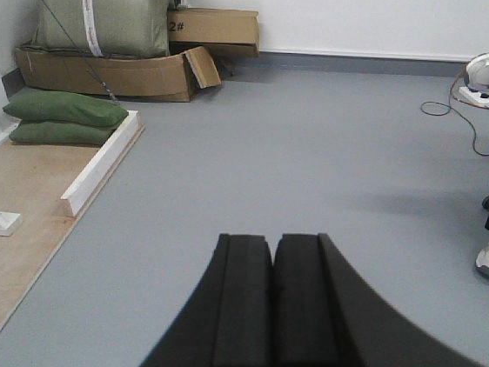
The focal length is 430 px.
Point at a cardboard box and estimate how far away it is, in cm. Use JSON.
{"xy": [230, 32], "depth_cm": 238.8}
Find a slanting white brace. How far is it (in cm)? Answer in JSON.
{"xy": [9, 226], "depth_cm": 141.5}
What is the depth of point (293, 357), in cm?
9.2
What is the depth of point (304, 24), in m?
2.618
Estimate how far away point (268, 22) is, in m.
2.633
